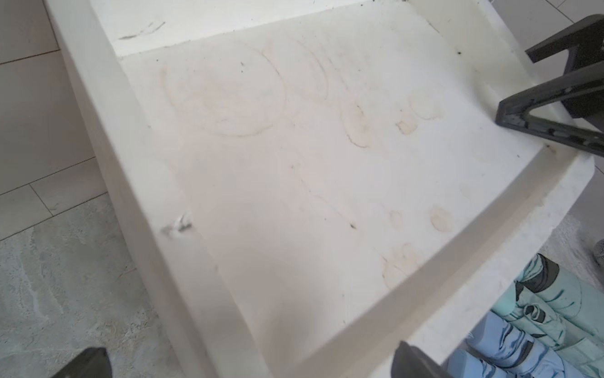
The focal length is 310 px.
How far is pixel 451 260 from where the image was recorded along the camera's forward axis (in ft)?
0.53

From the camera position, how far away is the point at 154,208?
9.2 centimetres

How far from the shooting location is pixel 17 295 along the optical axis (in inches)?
10.11

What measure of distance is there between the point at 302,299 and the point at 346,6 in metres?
0.18

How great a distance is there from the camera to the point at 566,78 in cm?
21.4

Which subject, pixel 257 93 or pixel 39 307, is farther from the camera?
pixel 39 307

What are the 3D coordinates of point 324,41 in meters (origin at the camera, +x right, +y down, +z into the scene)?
(0.012, -0.085, 0.190)

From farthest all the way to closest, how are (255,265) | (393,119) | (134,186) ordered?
(393,119) > (255,265) > (134,186)

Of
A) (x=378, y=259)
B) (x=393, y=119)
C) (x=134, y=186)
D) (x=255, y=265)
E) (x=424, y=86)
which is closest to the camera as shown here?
(x=134, y=186)

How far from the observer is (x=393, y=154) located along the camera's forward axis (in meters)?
0.18

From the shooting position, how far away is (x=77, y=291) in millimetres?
280

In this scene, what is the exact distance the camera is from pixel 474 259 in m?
0.16

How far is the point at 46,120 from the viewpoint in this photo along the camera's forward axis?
210 mm

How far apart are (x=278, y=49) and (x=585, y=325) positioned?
0.56 m

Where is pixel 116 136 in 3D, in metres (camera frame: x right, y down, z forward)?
(-0.062, -0.016, 0.093)

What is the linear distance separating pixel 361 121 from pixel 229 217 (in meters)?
0.09

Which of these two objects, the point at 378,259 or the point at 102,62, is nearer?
the point at 102,62

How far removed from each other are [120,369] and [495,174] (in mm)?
343

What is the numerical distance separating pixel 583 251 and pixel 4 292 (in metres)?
0.84

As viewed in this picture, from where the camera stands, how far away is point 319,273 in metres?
0.14

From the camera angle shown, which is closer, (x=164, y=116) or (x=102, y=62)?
(x=102, y=62)

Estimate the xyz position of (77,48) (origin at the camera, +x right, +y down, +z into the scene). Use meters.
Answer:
(-0.080, -0.047, 0.096)

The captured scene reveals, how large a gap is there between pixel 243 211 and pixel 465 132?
15.9cm
